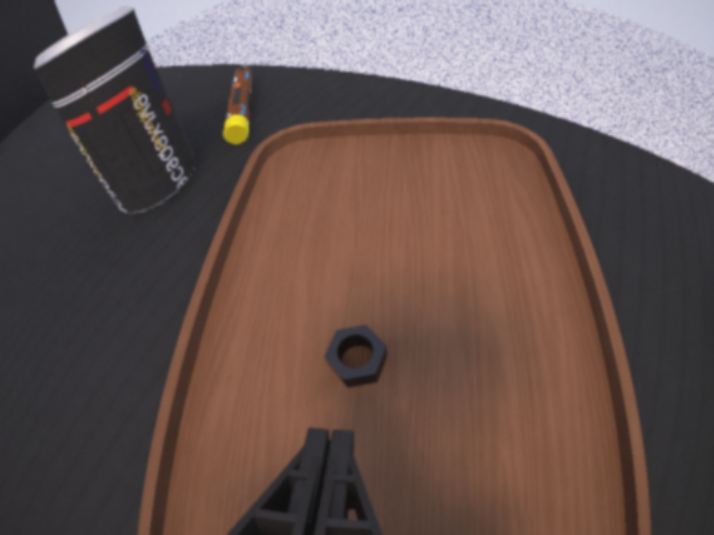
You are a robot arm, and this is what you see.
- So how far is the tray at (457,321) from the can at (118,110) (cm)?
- Around 19.8 centimeters, point to point.
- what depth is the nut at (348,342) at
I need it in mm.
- Close to 132 millimeters.
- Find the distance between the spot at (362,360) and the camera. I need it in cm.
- It's about 13.2 centimeters away.
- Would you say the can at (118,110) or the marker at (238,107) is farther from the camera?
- The marker is deeper.
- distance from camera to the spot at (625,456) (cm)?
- It's 9.0 centimeters away.
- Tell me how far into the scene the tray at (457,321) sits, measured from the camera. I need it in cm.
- Somewhere near 13.6 centimeters.
